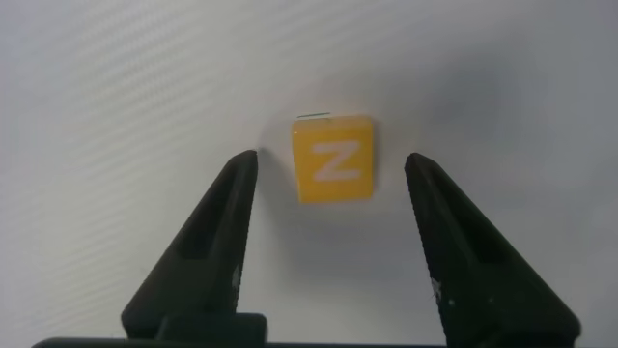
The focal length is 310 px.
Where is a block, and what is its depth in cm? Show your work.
Location: (331, 139)
Edge pixels: (331, 117), (336, 200)
Size in pixels = sqrt((336 - 331)**2 + (200 - 117)**2) = 83 px
Real size ~ 3.2 cm
Depth = focal length * real size / size in pixels = 310 * 3.2 / 83 = 12.0 cm
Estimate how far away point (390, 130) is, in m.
0.126
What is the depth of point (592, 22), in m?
0.111
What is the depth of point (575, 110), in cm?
12.4
